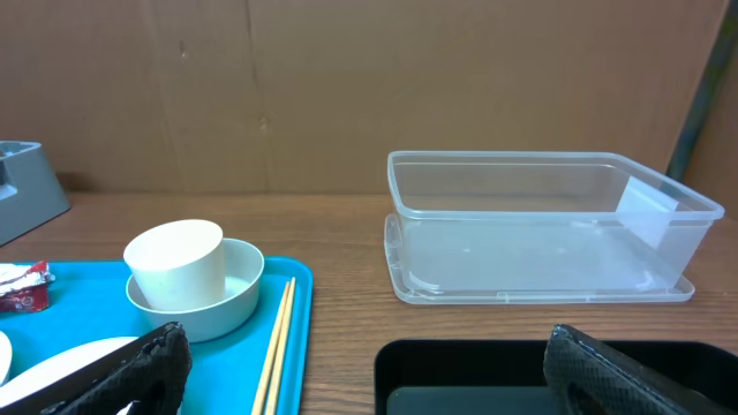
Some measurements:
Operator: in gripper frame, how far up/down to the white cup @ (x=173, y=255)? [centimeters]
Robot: 9.7 down
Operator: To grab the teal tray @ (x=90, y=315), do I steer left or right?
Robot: left
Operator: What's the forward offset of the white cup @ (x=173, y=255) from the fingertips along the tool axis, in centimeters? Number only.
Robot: 19.5
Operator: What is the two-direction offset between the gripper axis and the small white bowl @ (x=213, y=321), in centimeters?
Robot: 13.3 to the left, 15.3 down
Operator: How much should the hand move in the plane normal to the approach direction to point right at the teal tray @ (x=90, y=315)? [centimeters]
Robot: 27.2 to the left, 17.8 down
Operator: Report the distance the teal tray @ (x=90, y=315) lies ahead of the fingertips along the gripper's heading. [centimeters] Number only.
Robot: 21.3
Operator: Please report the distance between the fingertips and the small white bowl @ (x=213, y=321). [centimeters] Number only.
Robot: 27.1
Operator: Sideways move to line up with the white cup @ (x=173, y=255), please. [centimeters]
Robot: 16.3 to the left
